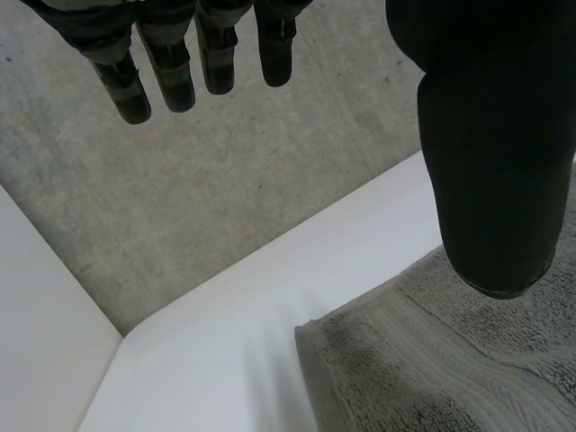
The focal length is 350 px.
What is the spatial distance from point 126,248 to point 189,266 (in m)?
0.114

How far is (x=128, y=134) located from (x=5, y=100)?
184 mm

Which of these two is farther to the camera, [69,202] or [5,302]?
[69,202]

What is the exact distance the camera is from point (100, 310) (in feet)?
2.015

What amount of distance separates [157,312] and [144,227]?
161 mm

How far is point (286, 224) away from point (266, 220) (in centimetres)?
3.9

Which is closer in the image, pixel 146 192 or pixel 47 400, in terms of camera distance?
pixel 47 400

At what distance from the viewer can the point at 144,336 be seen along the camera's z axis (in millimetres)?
577

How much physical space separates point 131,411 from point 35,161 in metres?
0.433

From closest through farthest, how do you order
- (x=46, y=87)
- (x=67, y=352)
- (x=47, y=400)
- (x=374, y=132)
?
(x=47, y=400) → (x=67, y=352) → (x=46, y=87) → (x=374, y=132)

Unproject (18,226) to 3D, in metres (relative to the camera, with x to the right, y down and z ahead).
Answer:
(-0.417, 0.011, 0.540)

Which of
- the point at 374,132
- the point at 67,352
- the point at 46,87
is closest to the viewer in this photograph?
the point at 67,352

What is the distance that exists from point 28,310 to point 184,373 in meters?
0.238

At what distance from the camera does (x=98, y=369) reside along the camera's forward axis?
0.516 metres

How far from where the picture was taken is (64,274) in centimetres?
57.9

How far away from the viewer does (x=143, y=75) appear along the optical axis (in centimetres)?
58.1

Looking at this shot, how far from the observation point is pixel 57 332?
1.584 ft

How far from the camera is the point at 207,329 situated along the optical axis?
47.2 cm

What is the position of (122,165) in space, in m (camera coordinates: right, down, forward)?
(-0.283, -0.092, 0.599)

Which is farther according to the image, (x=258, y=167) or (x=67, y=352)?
(x=258, y=167)

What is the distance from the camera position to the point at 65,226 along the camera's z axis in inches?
23.60

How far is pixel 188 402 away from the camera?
343mm

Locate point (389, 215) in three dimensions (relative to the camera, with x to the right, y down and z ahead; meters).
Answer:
(0.137, -0.005, 0.481)
